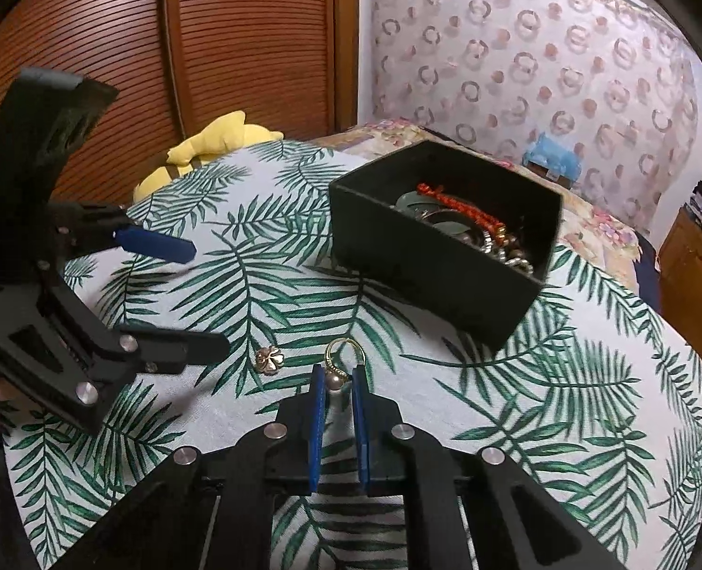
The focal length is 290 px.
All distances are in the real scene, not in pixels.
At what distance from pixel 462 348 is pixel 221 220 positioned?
0.22 m

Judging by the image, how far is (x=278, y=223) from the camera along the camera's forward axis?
0.767 feet

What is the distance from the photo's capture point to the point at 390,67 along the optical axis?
1699 mm

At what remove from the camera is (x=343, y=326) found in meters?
0.16

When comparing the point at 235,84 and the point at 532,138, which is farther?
the point at 532,138

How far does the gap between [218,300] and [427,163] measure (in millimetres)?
202

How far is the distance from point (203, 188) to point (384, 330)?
0.27 metres

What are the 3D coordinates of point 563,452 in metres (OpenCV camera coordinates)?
(0.115, 0.085, 0.105)

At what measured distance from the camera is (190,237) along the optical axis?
0.23 metres

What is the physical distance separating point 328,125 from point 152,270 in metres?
1.26

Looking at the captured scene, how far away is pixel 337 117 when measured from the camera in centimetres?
124.6

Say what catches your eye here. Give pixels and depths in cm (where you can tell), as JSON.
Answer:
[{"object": "slatted wooden door", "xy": [198, 55]}, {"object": "palm-leaf cloth", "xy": [506, 410], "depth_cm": 12.6}, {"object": "yellow plush toy", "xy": [212, 140], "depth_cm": 55.9}, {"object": "black box", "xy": [435, 277], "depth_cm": 15.1}, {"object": "pearl", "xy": [342, 363], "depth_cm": 14.8}]

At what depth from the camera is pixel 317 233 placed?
0.734ft

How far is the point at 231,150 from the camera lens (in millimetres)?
579

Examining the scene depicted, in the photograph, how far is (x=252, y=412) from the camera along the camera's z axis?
0.417ft

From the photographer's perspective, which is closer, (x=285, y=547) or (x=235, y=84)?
(x=285, y=547)

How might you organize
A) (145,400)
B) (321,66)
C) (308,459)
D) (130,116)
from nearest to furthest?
(308,459) → (145,400) → (130,116) → (321,66)

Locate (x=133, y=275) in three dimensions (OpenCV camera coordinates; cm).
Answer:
(-18.1, -1.1, 19.5)
